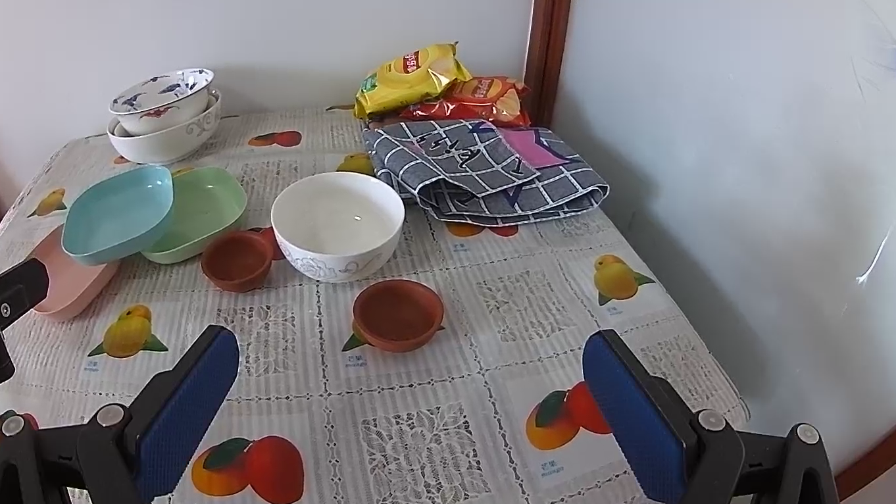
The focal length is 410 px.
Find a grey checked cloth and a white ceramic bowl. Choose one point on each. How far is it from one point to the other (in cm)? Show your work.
Grey checked cloth: at (470, 172), depth ≈ 49.1 cm
White ceramic bowl: at (138, 112), depth ≈ 45.0 cm
Difference in the image plane ≈ 45.4 cm
Depth difference = 49.1 − 45.0 = 4.1 cm
Total distance = √(difference in the image plane² + depth difference²) = √(45.4² + 4.1²) = 45.6 cm
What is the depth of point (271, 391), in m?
0.280
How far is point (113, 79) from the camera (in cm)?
57.4
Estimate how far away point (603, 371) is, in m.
0.095
